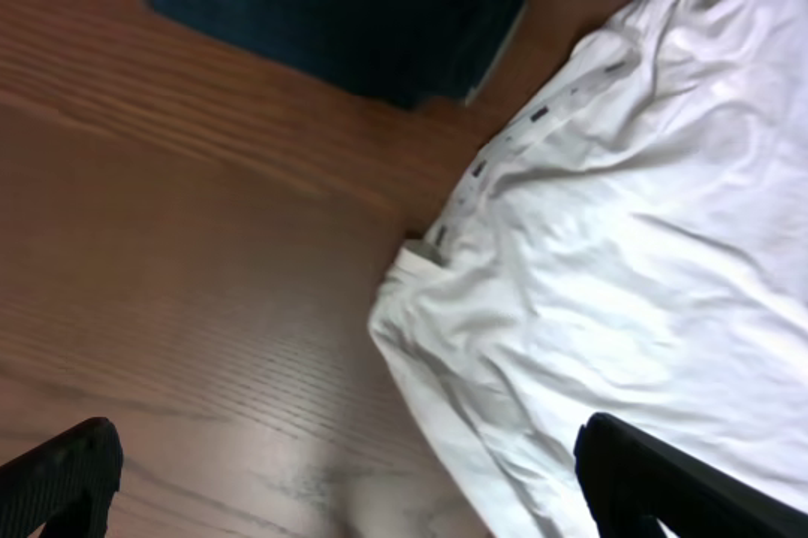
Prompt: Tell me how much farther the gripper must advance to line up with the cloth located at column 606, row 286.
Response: Something like 240 mm.

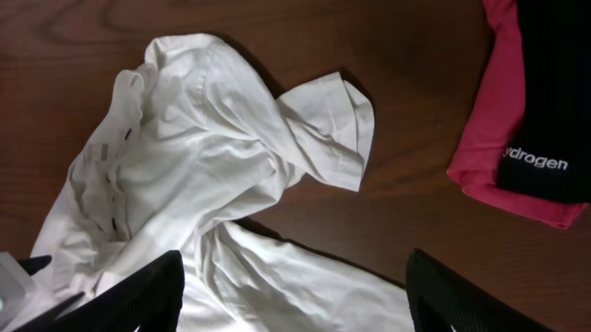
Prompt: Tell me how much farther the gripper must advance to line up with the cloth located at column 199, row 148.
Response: Something like 233 mm.

